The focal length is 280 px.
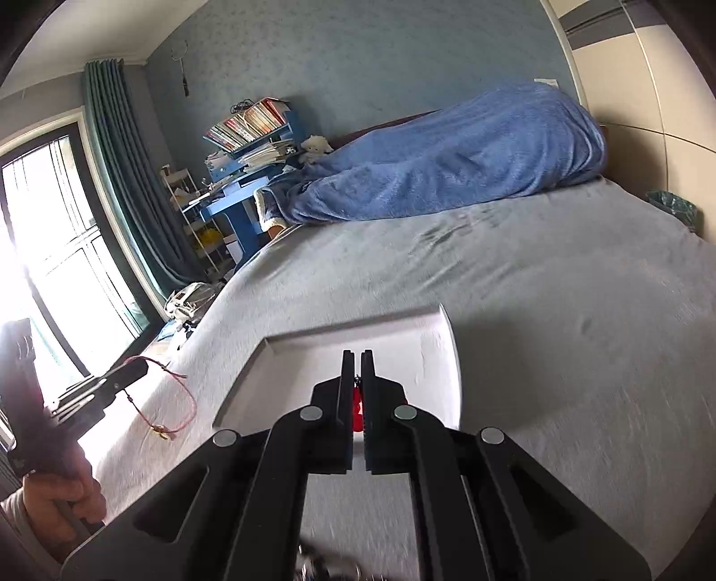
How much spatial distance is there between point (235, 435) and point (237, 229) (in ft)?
6.782

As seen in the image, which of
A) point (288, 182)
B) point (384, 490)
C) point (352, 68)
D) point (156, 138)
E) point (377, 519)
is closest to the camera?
point (377, 519)

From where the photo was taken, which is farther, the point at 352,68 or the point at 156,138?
the point at 156,138

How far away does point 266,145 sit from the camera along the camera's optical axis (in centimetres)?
117.8

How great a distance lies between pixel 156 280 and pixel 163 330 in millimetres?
365

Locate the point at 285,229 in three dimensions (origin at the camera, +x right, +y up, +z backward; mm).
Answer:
(-288, 269, -1112)

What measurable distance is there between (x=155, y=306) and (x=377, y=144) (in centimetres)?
195.9

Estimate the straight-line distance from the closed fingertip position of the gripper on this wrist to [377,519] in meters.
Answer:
0.169

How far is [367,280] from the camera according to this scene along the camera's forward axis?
22.45 inches

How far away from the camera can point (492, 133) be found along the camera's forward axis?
2.491 ft

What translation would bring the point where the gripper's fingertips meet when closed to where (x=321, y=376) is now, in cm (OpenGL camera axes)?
(-4.6, -7.8, -23.7)

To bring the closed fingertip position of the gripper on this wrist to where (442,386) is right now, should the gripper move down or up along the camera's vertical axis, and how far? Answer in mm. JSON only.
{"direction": "down", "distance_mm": 67}

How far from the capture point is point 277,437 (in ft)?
0.217

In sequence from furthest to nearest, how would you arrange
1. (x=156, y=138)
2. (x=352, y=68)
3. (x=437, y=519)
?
(x=156, y=138), (x=352, y=68), (x=437, y=519)

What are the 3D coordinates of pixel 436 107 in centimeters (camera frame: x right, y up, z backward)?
(49.9, 112.9, -133.3)

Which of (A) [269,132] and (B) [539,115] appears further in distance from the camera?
(A) [269,132]

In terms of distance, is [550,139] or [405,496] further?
[550,139]

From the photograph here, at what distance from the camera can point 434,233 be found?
666mm

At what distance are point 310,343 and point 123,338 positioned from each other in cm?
205.5

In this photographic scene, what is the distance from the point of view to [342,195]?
3.306 ft

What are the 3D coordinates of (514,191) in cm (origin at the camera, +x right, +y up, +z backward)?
(50.8, 32.5, -72.6)

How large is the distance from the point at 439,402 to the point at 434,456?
0.233 m

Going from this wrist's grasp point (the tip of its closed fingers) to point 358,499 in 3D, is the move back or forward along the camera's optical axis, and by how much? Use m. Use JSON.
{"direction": "forward", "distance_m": 0.072}

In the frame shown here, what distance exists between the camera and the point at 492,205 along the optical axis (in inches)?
28.30

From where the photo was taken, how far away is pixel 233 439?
0.213 feet

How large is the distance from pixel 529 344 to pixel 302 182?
113.0 cm

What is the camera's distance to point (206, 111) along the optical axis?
1.587m
